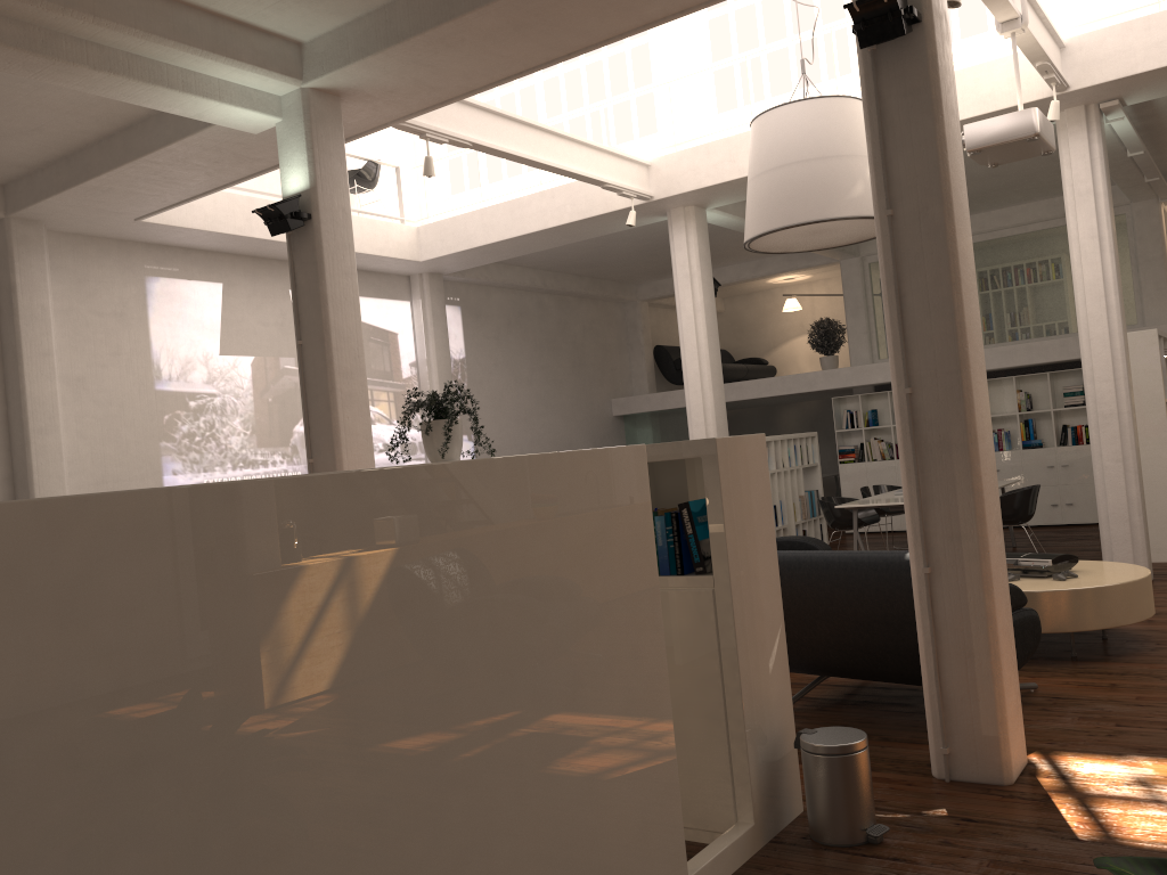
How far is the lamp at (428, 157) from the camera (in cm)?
941.3
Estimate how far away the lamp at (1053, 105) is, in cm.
960.2
